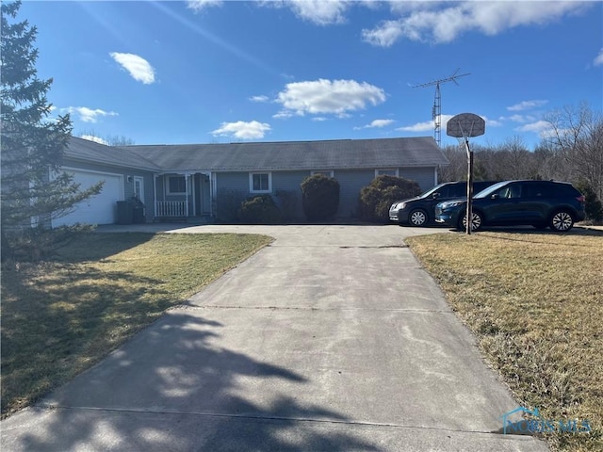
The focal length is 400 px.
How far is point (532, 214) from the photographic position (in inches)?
492

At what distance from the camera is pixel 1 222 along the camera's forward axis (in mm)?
8172

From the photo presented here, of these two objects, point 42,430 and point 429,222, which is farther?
point 429,222

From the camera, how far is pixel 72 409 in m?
3.10

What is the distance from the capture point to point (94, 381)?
3.51m

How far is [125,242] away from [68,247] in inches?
60.1

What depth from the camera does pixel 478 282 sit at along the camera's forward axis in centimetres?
629

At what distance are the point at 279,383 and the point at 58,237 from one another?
751 centimetres

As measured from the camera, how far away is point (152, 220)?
2105 centimetres

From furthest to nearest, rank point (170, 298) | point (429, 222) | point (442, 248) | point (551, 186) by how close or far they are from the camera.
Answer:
point (429, 222)
point (551, 186)
point (442, 248)
point (170, 298)

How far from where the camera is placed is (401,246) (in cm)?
1020

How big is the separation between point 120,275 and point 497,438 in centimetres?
684

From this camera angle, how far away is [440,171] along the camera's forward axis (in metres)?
32.5

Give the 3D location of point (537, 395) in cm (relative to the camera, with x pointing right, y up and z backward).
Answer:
(181, -130, -310)

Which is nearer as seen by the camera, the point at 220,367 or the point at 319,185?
the point at 220,367

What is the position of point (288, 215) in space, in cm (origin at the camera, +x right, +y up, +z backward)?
(-65, 55, -2069)

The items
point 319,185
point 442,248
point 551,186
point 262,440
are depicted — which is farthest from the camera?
point 319,185

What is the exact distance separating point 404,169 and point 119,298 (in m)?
17.2

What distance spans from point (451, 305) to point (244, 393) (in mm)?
3273

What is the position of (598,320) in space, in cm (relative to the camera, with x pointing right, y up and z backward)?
(327, -104, -445)

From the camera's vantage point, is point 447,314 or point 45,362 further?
point 447,314

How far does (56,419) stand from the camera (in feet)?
9.72

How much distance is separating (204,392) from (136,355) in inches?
44.6
